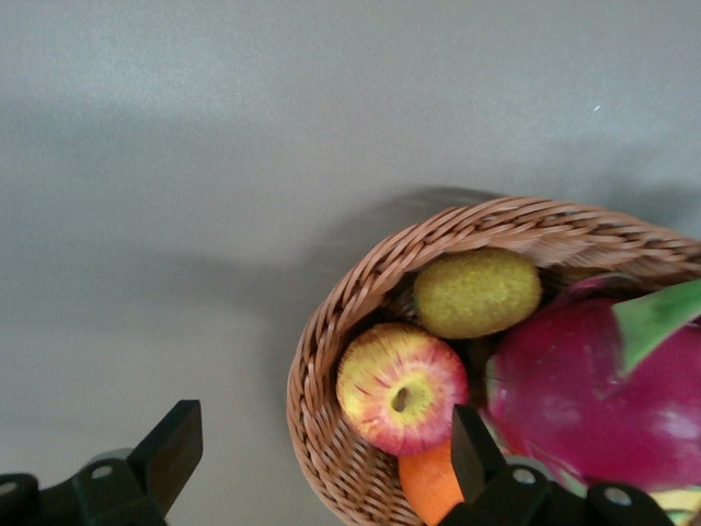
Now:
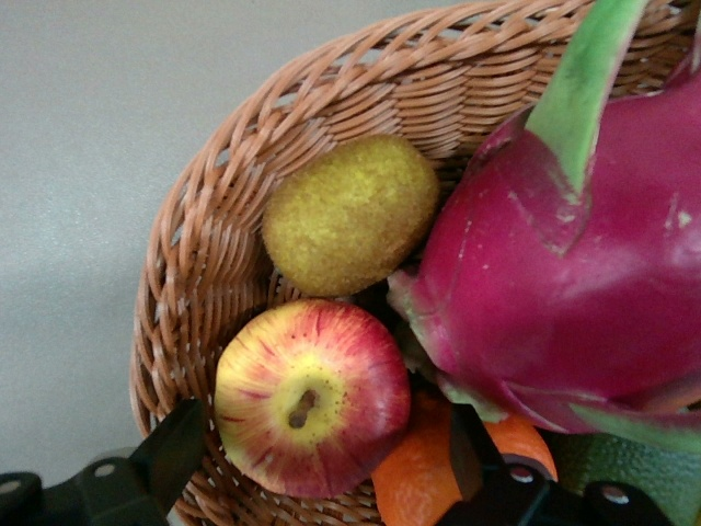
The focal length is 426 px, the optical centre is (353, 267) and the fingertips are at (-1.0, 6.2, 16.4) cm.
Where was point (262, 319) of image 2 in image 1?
[400, 337]
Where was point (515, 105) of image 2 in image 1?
[607, 266]
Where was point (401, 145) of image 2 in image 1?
[531, 273]
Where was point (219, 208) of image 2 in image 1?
[409, 264]
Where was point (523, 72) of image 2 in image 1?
[625, 258]
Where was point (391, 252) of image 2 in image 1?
[493, 332]
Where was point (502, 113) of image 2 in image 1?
[596, 266]
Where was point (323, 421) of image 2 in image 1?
[412, 413]
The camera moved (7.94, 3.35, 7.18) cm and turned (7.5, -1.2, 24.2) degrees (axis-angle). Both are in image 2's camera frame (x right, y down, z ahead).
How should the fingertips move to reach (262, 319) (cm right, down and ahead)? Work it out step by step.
Match in image 1: (400, 337)
Lens distortion: small
With the camera's turn undone = (400, 337) rotated by (-7.5, 1.2, -24.2) degrees = (447, 366)
Parallax in x = 447 - 262 = 185 px
Pixels from centre = 447 - 353 = 94 px
Depth = (focal length * move right - pixels from centre * move ahead) / parallax = (426 * 7.94 - 94 * 7.18) / 185 = (3382.44 - 674.92) / 185 = 2707.52 / 185 = 14.6 cm
Right of the camera = (x - centre x) * depth / focal length = (262 - 353) * 14.6 / 426 = -3.1 cm
Down from the camera = (y - centre y) * depth / focal length = (319 - 267) * 14.6 / 426 = 1.8 cm
From the fingertips = (right, down, depth) - fingertips = (-3.1, 1.8, 14.6) - (-1.0, 6.2, 16.4) = (-2.1, -4.4, -1.8) cm
Between the fingers? no
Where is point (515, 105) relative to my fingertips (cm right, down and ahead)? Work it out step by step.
Match in image 1: (607, 266)
Lens distortion: small
With the camera's turn undone = (607, 266) rotated by (-7.5, 1.2, -24.2) degrees = (606, 214)
Parallax in y = 214 - 105 = 109 px
Pixels from centre = 214 - 267 = -53 px
Depth = (focal length * move down - pixels from centre * move ahead) / parallax = (426 * 3.35 - (-53) * 7.18) / 109 = (1427.1 - (-380.54)) / 109 = 1807.64 / 109 = 16.6 cm
Right of the camera = (x - centre x) * depth / focal length = (515 - 353) * 16.6 / 426 = 6.3 cm
Down from the camera = (y - centre y) * depth / focal length = (105 - 267) * 16.6 / 426 = -6.3 cm
From the fingertips = (right, down, depth) - fingertips = (6.3, -6.3, 16.6) - (-1.0, 6.2, 16.4) = (7.3, -12.5, 0.2) cm
Between the fingers? no
